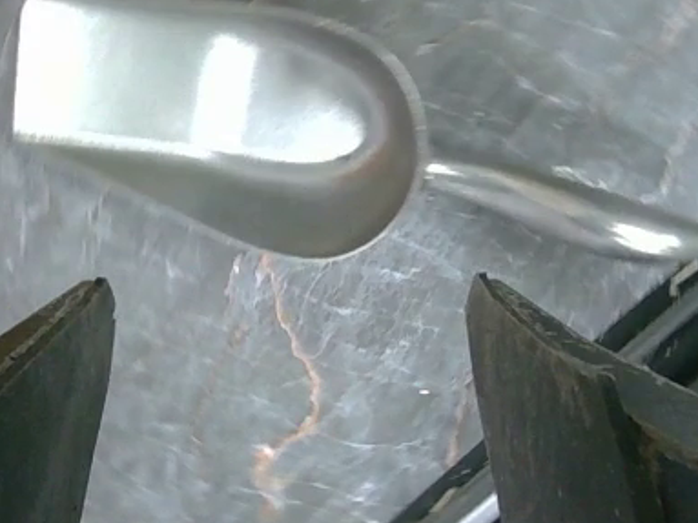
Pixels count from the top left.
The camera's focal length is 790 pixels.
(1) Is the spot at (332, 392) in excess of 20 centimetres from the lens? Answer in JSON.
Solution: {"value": true}
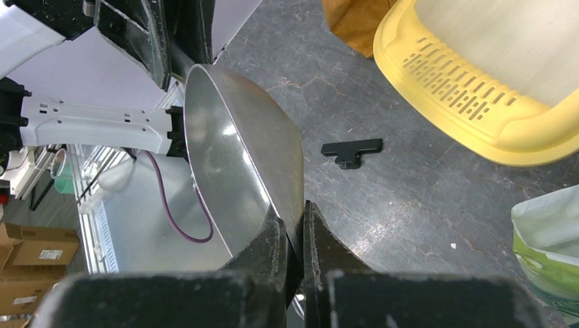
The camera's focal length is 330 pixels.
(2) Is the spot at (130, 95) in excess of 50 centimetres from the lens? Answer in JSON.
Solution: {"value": true}
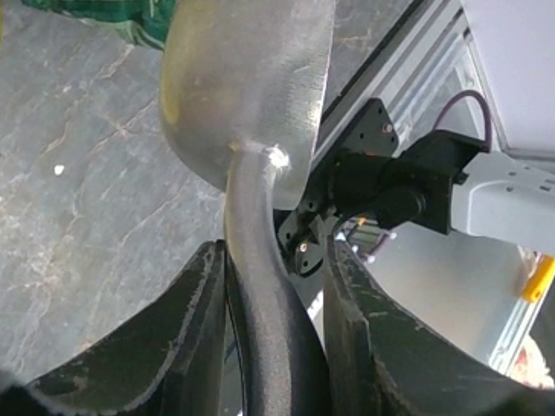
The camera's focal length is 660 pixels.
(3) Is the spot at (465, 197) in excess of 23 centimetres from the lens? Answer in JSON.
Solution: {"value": true}
